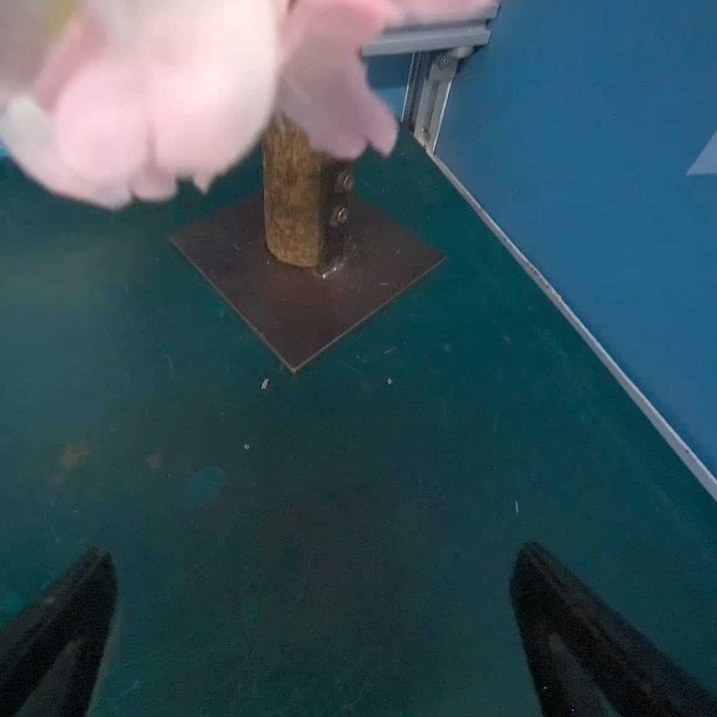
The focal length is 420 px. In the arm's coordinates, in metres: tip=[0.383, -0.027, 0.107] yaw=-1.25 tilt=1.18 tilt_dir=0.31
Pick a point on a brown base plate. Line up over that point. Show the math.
Brown base plate: pixel (308, 308)
Going straight down, the gripper lands at: (309, 653)
Gap right in the image ≈ 0.001 m
Gap up in the image ≈ 0.176 m
Image right, in the arm's axes = (cos(yaw), sin(yaw)) = (cos(-1.25), sin(-1.25)) = (0.315, -0.949)
Image up, in the arm's axes = (-sin(yaw), cos(yaw)) = (0.949, 0.315)
Move = gap right × image right + gap up × image up = 0.001 × (0.315, -0.949) + 0.176 × (0.949, 0.315) = (0.167, 0.054) m
Target = tip + move = (0.383, -0.027) + (0.167, 0.054) = (0.550, 0.027) m
Distance to move = √(0.167² + 0.054²) = 0.176 m
Lined up before the move (within 0.02 m)? 0.176 ≥ 0.02, so no
